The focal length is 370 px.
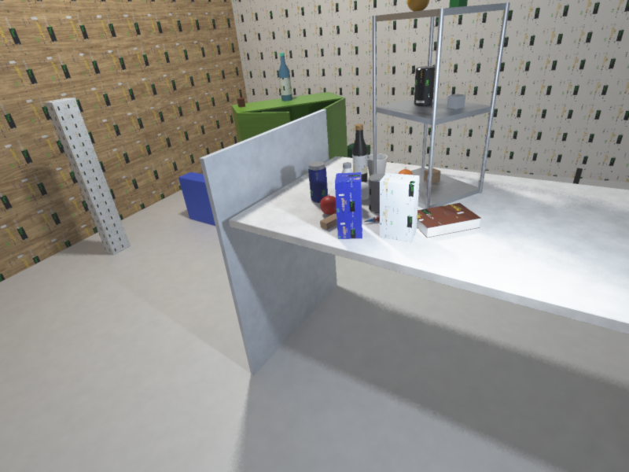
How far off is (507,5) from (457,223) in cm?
64.2

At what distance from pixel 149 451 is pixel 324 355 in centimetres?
83.1

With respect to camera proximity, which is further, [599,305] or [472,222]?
[472,222]

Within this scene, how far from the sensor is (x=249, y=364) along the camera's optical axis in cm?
174.3

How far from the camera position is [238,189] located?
1424 mm

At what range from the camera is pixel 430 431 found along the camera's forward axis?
4.792 ft

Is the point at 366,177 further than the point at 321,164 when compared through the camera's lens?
Yes

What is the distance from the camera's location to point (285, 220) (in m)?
1.301

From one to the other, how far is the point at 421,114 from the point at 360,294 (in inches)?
49.79

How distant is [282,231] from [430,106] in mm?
667

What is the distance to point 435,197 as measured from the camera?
1.323 meters

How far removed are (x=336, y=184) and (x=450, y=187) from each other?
547 millimetres

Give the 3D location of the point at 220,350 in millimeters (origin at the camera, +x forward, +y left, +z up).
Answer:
(1926, 483, -588)

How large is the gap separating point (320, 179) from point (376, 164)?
25.8 centimetres

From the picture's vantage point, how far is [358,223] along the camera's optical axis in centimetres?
112.5

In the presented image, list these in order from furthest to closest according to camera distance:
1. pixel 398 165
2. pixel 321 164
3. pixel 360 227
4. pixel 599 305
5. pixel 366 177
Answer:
pixel 398 165, pixel 366 177, pixel 321 164, pixel 360 227, pixel 599 305

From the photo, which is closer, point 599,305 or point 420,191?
point 599,305

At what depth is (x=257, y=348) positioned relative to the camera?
1746mm

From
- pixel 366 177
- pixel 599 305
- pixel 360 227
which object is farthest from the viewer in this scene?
pixel 366 177

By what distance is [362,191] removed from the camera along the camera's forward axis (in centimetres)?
135.3

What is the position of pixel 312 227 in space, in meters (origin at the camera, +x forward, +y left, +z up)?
(1.239, 0.007, 0.027)

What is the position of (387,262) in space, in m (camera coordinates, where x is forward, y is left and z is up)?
(1.038, -0.202, -0.073)

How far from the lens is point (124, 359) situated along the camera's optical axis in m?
1.928
